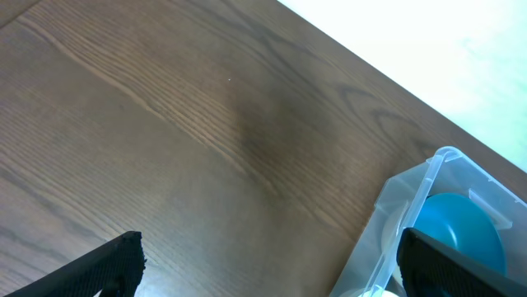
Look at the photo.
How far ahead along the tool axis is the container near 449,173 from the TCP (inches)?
11.0 in

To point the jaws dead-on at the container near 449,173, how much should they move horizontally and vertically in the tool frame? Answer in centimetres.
right 28.3 cm, down 14.1 cm

